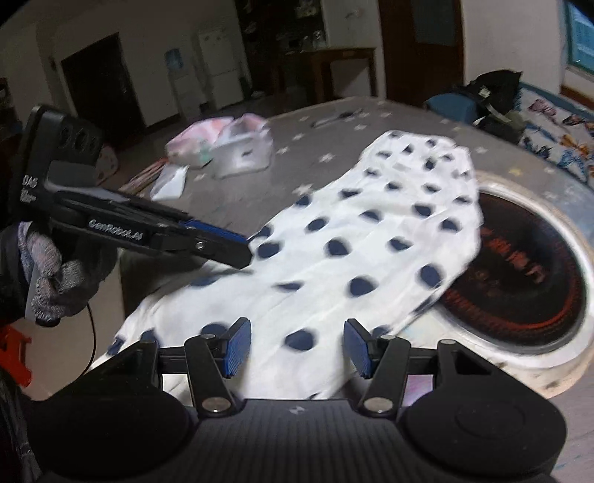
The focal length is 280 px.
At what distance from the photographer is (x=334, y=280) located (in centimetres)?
21.3

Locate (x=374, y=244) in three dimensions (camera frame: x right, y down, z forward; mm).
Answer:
(70, -12, 243)

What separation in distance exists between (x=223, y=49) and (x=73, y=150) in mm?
4957

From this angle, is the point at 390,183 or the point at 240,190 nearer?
the point at 390,183

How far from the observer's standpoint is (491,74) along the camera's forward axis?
48.35 inches

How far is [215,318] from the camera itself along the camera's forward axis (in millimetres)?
188

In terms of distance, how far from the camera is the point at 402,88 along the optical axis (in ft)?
7.390

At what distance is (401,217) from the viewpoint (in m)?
0.265

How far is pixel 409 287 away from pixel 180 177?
0.390m

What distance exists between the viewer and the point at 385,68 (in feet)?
7.261

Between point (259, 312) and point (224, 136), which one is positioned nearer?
point (259, 312)

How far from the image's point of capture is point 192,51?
354.2 cm

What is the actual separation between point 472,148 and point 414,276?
1.249 feet

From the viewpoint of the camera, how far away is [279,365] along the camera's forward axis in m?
0.175

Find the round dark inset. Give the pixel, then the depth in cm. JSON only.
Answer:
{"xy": [520, 282], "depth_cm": 20.5}

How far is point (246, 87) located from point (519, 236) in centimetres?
515.1

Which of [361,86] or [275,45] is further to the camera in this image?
[275,45]

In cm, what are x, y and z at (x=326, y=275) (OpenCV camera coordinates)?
(2.3, 1.4, 21.7)
